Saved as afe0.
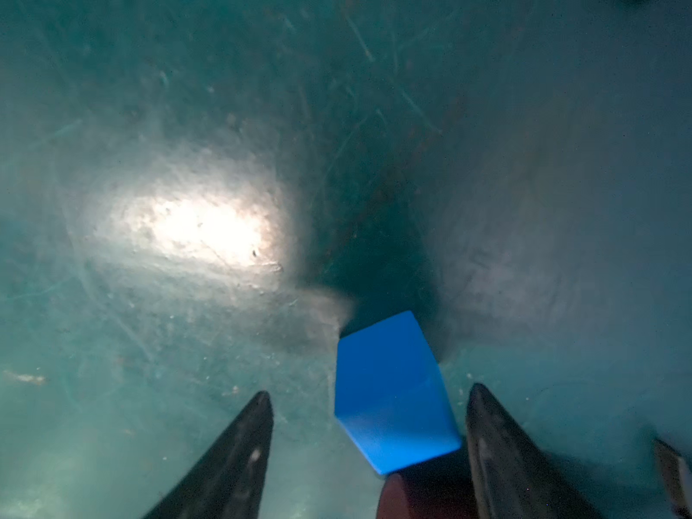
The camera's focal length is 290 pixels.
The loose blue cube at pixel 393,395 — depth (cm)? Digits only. 8.3
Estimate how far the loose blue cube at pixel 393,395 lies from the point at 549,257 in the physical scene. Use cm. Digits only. 6.7
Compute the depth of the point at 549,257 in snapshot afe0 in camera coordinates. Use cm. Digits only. 9.5
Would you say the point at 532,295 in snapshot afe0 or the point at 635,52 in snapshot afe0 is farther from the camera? point at 532,295 in snapshot afe0
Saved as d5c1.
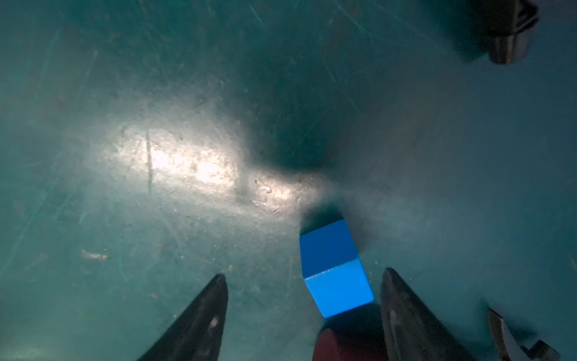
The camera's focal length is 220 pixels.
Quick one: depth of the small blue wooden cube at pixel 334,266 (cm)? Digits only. 11.1
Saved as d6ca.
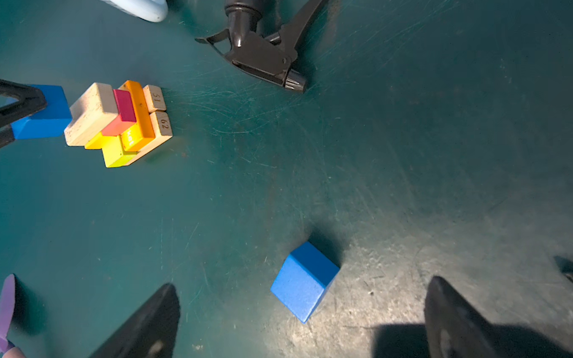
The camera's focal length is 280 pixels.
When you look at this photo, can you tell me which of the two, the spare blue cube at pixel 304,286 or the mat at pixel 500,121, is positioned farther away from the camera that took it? spare blue cube
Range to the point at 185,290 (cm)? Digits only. 28.5
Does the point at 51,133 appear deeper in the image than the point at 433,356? Yes.
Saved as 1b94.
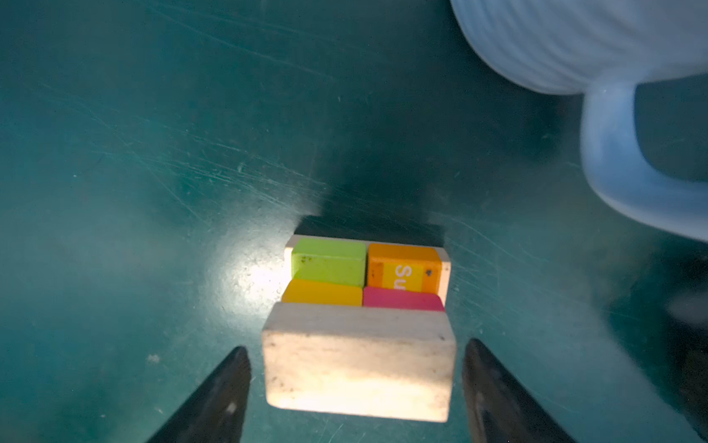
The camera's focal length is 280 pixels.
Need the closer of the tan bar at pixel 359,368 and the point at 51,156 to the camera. tan bar at pixel 359,368
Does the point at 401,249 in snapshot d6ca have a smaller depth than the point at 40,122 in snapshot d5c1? No.
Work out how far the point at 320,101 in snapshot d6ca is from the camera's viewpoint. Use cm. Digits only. 20.4
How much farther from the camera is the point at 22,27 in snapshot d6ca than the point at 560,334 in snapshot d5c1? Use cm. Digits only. 23.2
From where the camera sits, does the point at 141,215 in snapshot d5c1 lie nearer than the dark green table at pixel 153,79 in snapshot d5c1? No.
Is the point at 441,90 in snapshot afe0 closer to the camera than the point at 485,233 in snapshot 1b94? Yes.
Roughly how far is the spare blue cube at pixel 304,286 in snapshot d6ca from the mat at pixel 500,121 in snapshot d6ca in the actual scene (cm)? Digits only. 14.7
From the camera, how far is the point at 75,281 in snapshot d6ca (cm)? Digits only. 37.4
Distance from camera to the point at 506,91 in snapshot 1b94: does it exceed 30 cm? No.
